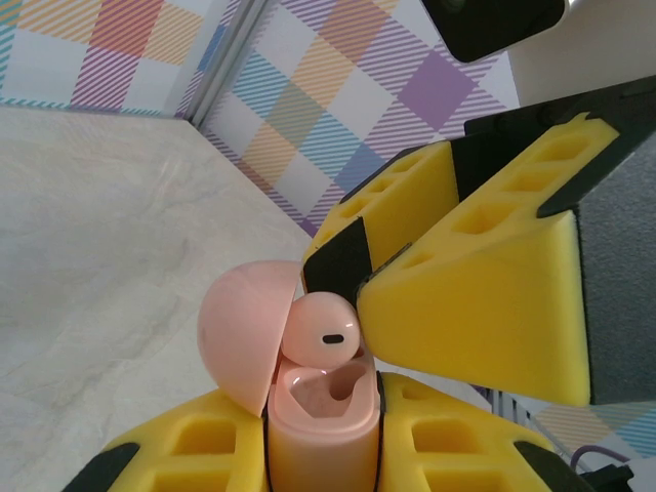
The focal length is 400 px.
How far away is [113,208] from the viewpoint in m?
0.441

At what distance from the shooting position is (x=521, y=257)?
6.2cm

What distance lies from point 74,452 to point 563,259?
30.1cm

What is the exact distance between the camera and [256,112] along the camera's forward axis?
29.73 inches

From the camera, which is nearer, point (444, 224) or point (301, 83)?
point (444, 224)

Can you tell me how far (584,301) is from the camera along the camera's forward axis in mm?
62

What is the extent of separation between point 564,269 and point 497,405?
0.670m

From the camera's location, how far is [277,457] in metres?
0.066

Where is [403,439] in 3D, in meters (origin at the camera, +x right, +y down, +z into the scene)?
(0.012, 0.029, 0.061)

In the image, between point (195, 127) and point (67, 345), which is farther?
point (195, 127)

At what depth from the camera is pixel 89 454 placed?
257mm

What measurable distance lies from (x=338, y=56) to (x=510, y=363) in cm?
69.6

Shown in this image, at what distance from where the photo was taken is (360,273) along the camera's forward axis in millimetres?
111

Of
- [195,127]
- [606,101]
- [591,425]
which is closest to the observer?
[606,101]

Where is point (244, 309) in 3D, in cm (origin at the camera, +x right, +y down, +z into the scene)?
(-1.3, 1.1, 6.9)

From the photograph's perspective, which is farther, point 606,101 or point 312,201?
point 312,201

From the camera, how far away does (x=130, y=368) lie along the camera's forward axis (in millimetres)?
316

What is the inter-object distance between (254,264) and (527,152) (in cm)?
6.3

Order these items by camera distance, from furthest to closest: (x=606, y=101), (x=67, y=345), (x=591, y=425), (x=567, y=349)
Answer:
(x=591, y=425)
(x=67, y=345)
(x=606, y=101)
(x=567, y=349)

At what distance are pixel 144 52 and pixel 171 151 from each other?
151mm

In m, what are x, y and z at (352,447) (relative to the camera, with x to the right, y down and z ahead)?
(0.005, 0.031, 0.063)

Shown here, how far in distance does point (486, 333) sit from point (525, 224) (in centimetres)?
1.9

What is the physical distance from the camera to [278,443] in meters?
0.065
